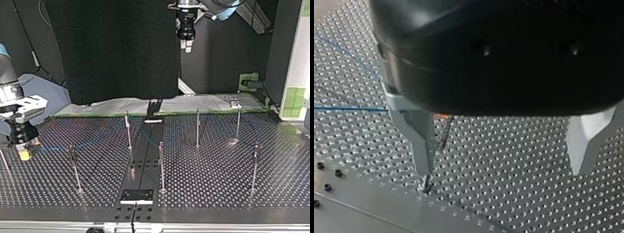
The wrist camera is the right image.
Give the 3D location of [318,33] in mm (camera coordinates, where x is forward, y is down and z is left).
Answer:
(838, -170, 310)

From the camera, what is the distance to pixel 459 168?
0.662 meters

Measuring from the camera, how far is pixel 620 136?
0.802 metres

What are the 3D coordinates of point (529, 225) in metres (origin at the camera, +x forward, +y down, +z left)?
(0.607, 0.170, -0.094)

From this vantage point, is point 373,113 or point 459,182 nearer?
point 459,182

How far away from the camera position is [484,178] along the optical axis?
0.656 meters

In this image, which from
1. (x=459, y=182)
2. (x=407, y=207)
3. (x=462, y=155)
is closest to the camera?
(x=407, y=207)

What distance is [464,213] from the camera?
60.1 centimetres

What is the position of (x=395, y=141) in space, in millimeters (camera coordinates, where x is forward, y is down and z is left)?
(675, 43, 124)

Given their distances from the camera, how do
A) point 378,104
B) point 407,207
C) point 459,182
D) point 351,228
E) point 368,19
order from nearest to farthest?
point 351,228, point 407,207, point 459,182, point 378,104, point 368,19

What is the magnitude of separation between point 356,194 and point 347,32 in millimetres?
412

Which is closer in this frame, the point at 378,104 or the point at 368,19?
the point at 378,104

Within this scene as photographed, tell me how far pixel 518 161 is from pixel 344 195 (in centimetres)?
29.7

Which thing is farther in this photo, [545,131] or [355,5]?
[355,5]

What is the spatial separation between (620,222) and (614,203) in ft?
0.118

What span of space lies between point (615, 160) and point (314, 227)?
53.6cm

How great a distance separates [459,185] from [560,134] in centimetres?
24.7

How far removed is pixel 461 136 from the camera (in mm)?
712

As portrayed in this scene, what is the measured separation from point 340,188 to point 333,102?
0.183m

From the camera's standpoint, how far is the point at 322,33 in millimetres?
841

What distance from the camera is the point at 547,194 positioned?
658 mm

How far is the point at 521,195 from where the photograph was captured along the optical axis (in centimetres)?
64.6

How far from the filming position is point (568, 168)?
2.331 ft
